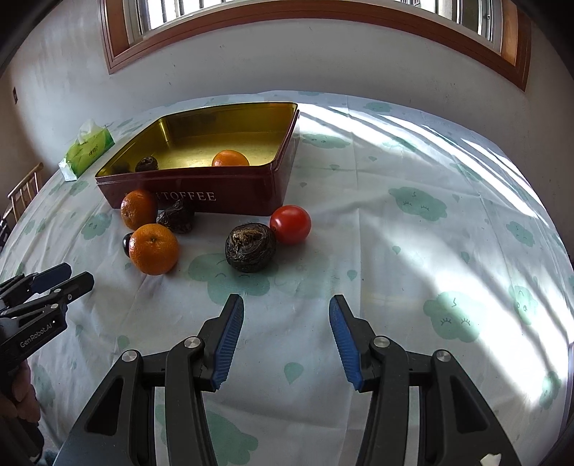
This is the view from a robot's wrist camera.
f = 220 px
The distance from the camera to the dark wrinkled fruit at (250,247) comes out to 0.147 meters.
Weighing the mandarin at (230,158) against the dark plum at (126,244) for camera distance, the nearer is the dark plum.
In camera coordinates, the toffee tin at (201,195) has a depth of 0.184 meters.
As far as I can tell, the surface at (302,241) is 0.174 meters from the camera.
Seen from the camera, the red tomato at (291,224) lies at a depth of 0.156 meters.
